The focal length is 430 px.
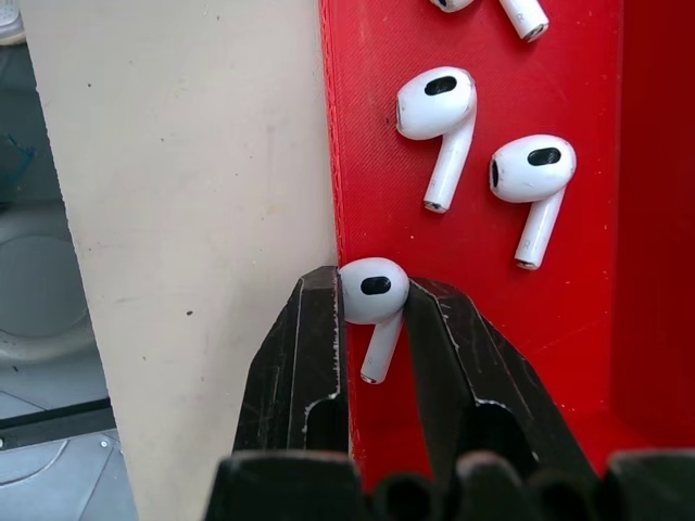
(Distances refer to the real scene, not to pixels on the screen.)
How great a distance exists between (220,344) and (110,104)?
0.064 metres

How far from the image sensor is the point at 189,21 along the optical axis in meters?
0.099

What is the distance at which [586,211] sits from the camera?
0.110m

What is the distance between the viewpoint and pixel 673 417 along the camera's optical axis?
10.2 centimetres

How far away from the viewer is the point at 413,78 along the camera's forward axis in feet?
0.334

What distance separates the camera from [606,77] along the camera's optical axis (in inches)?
4.14

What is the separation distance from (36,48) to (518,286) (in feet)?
0.426

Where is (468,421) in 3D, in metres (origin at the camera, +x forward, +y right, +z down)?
(0.062, 0.018, 0.024)

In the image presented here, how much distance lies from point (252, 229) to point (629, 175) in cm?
9.5

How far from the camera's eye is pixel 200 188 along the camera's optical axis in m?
0.104

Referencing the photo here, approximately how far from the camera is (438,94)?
0.092 meters

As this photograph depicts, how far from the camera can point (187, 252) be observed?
4.19 inches

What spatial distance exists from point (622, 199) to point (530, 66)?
0.041 meters

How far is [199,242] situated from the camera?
106 mm

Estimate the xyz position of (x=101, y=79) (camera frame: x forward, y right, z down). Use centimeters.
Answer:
(10.0, -5.7, -4.2)

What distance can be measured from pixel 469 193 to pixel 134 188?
82mm

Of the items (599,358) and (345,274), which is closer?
(345,274)

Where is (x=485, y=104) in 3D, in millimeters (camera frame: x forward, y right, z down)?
(104, 34, -37)

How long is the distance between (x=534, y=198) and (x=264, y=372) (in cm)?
7.4
